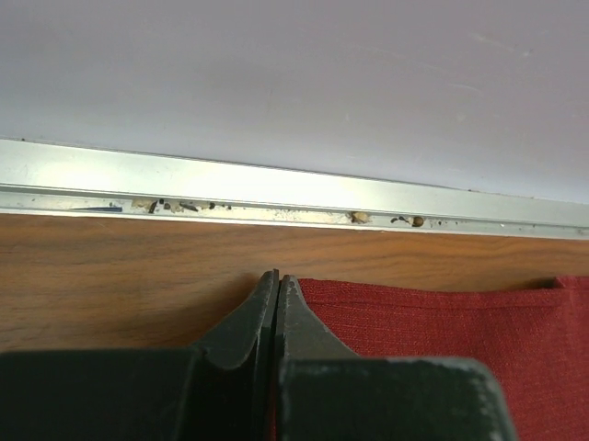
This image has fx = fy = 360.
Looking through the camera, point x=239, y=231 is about 15.8 cm away.
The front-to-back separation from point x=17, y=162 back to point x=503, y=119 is 3.7 cm.
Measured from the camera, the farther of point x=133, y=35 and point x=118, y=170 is point x=118, y=170.
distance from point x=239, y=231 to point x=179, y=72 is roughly 6.8 cm
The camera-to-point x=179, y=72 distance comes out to 12.1 cm.
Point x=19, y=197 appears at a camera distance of 13.7 cm.
